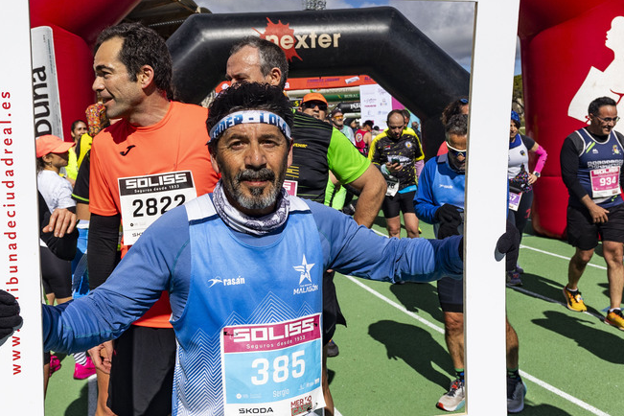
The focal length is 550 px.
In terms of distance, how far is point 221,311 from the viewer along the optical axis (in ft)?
4.94

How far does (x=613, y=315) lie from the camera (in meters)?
5.47

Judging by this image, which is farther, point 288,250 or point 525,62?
point 525,62

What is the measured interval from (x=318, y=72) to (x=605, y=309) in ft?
16.7

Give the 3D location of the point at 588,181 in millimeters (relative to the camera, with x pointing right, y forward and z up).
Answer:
(2482, 5241, 256)

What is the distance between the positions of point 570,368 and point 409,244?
353 centimetres

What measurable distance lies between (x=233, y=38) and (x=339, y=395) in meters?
5.77

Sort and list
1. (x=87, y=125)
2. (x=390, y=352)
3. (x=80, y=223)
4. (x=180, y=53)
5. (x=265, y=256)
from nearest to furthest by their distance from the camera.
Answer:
1. (x=265, y=256)
2. (x=80, y=223)
3. (x=390, y=352)
4. (x=87, y=125)
5. (x=180, y=53)

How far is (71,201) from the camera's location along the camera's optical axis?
3.39 m

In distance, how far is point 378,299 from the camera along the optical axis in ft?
21.0

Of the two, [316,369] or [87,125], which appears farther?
[87,125]

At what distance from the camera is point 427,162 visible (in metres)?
4.11

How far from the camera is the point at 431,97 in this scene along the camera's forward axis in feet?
26.5

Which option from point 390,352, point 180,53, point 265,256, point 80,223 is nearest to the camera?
point 265,256

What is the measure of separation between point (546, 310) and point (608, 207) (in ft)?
4.26

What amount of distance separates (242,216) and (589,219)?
4.69m

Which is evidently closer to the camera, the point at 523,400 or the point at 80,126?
the point at 523,400

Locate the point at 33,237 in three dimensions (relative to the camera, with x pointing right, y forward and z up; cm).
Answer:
(-63, 121, -7)

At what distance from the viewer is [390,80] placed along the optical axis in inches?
318

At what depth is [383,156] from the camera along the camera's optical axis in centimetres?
854

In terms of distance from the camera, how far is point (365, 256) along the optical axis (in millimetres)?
1737

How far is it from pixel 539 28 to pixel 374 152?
2839 millimetres

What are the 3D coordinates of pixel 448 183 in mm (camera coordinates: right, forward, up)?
(910, 3840, 176)
